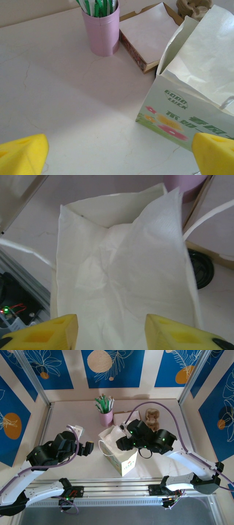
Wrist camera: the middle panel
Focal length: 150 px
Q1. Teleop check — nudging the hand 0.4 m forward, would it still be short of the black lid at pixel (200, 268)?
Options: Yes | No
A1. No

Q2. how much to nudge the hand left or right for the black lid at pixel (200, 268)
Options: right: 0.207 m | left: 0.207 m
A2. right: 0.207 m

